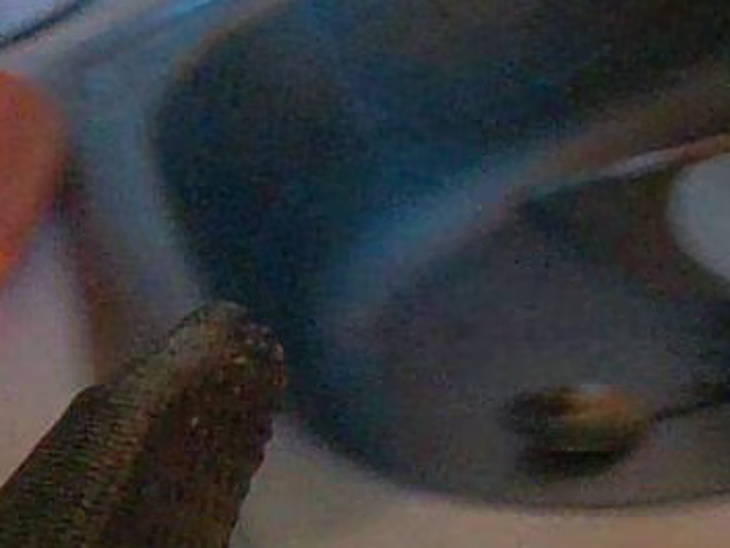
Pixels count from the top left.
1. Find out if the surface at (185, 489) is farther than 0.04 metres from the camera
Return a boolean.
True
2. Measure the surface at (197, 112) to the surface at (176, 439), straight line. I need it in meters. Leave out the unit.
0.326
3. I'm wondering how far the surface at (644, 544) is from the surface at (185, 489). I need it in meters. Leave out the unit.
0.094
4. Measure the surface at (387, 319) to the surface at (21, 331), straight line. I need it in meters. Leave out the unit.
0.229
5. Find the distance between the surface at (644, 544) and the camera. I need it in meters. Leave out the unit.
0.141
